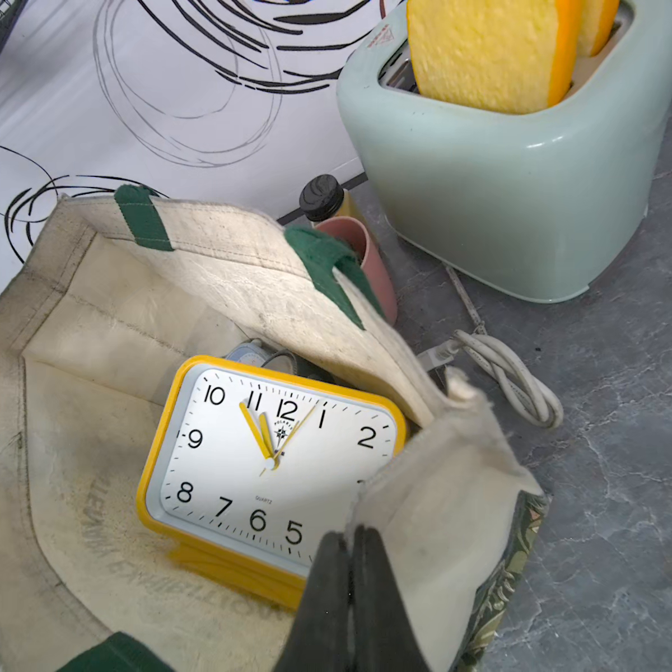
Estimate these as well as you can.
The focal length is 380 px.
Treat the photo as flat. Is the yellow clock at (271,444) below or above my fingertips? above
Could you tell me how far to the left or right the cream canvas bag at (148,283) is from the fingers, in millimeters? left 175 millimeters
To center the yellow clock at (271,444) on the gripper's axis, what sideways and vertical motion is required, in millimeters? left 46 millimeters, then down 64 millimeters
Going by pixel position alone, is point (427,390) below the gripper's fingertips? no
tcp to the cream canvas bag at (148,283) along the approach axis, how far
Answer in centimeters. 24.5 centimeters
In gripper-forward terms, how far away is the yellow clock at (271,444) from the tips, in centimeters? 10.8 centimeters
